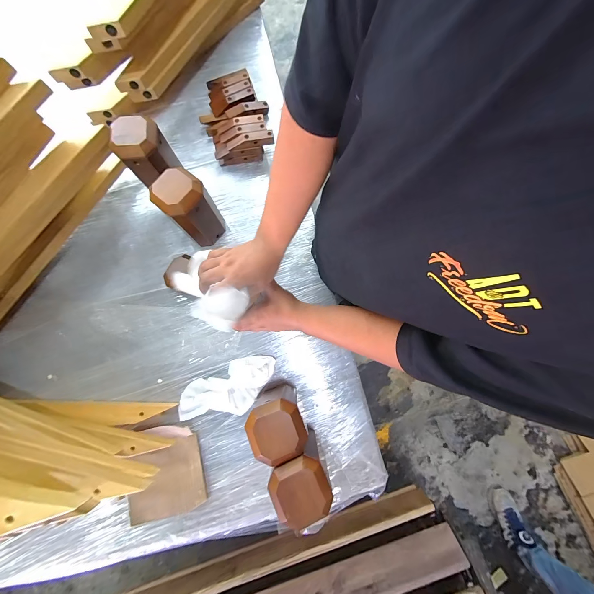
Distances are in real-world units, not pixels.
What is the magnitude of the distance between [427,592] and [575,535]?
4.851 ft

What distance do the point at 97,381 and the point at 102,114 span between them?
29.06 inches

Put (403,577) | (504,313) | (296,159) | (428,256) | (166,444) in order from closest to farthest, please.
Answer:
1. (504,313)
2. (428,256)
3. (296,159)
4. (166,444)
5. (403,577)

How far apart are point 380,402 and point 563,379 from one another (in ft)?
4.43

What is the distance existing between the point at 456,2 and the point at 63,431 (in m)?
0.82

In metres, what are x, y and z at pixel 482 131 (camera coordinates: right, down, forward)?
(0.115, -0.102, 0.157)

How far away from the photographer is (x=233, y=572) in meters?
0.75

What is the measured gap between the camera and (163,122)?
0.76 meters

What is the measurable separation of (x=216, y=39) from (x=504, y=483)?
235.3cm

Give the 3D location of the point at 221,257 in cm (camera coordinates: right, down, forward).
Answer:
(-13.4, -7.1, 45.4)

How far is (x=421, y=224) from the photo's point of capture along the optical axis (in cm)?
22.2

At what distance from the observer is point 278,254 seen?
0.45 meters

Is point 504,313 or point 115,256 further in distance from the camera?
point 115,256

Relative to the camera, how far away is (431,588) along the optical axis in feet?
2.15

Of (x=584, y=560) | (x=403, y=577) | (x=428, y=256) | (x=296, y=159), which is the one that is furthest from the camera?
(x=584, y=560)

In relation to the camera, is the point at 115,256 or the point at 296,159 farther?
the point at 115,256

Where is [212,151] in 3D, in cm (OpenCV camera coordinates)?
(-24.9, -43.1, 75.0)

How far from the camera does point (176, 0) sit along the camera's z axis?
2.076ft

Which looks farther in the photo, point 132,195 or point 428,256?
point 132,195

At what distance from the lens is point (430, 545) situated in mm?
687

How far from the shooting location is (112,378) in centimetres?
62.8

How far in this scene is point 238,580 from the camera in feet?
2.38

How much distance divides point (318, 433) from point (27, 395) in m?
0.73
